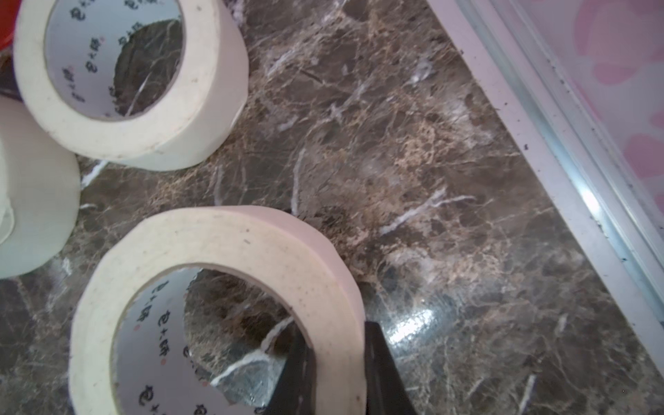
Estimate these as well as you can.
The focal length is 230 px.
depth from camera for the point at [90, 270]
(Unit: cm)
Approximately 16.2 centimeters
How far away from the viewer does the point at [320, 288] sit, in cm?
Approximately 7.7 centimeters
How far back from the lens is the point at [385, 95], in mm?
Approximately 147 millimeters
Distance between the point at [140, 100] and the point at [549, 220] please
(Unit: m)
Approximately 0.274 meters
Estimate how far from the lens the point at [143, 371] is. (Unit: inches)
Approximately 3.8 inches
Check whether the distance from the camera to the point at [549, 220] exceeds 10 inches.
Nope
